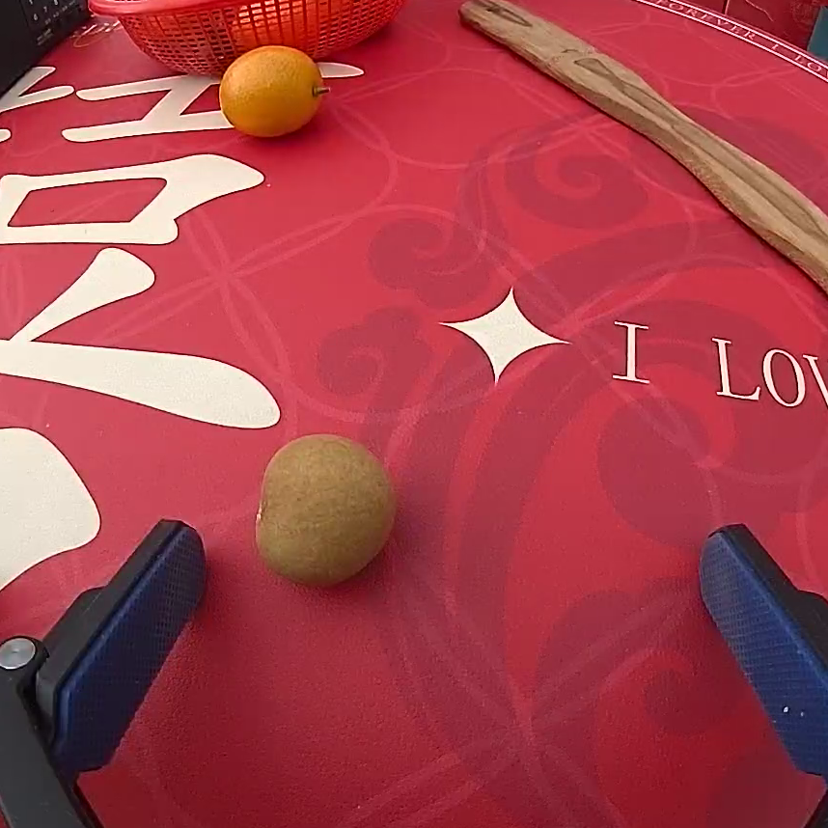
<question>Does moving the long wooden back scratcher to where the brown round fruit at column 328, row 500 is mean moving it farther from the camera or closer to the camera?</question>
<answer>closer</answer>
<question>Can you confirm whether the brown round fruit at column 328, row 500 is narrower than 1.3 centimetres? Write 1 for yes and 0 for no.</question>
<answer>0</answer>
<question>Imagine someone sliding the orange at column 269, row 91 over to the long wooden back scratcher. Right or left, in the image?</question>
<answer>right</answer>
